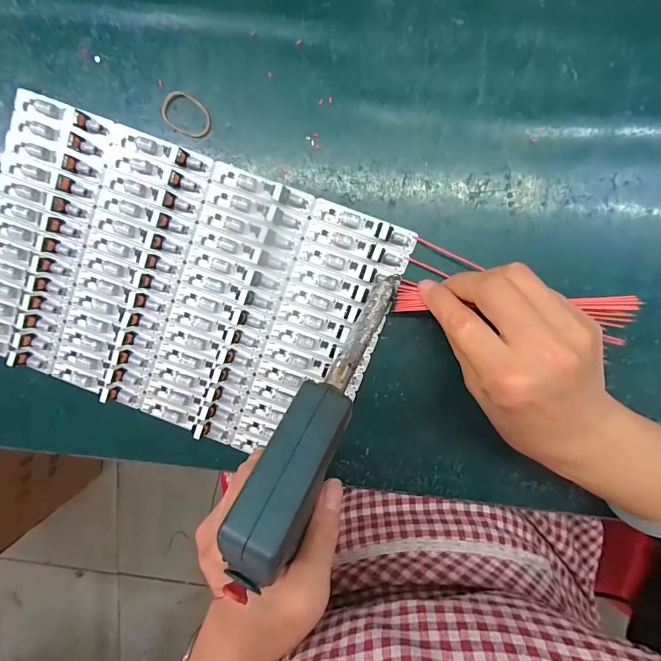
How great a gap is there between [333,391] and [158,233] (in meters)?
0.174

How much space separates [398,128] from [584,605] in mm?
420

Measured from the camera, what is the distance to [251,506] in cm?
15.7

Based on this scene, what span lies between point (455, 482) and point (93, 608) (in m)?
1.461

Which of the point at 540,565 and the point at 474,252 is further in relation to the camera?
the point at 540,565

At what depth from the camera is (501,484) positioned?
28.6cm

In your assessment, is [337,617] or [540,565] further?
[540,565]

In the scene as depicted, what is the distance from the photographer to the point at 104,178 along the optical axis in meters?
0.266

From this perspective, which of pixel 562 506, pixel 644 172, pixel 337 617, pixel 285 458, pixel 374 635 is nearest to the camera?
pixel 285 458

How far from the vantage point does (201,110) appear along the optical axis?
0.849 ft

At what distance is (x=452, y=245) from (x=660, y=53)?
16.9 cm

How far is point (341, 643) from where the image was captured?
0.692ft

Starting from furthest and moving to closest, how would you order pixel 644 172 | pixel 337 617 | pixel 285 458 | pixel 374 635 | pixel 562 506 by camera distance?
pixel 562 506
pixel 644 172
pixel 337 617
pixel 374 635
pixel 285 458

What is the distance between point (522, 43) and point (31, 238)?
0.358m

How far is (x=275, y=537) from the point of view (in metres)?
0.152

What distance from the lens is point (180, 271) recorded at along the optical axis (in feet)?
0.903

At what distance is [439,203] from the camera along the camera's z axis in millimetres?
264

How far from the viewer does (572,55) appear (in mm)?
249

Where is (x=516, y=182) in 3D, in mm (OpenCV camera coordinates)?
(123, -98, 260)

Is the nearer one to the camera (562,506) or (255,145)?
(255,145)

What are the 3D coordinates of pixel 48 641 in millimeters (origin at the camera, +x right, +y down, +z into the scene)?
(-927, 1020, 1226)

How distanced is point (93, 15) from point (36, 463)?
0.952m

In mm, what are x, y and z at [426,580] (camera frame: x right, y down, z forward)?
(68, 179, 278)
